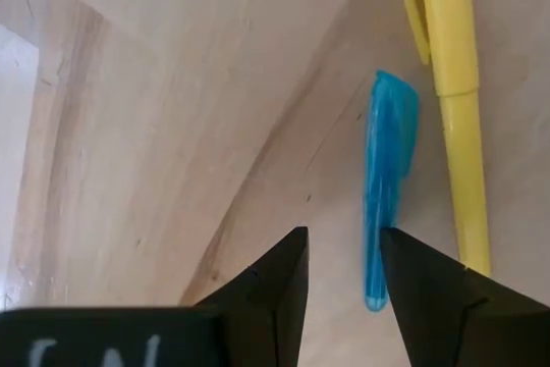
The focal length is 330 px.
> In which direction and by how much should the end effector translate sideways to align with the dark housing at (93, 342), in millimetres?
left 35 millimetres
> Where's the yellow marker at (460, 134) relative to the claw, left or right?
right
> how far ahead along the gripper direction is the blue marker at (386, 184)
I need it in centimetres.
~1.1 centimetres
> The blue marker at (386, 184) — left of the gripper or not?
no
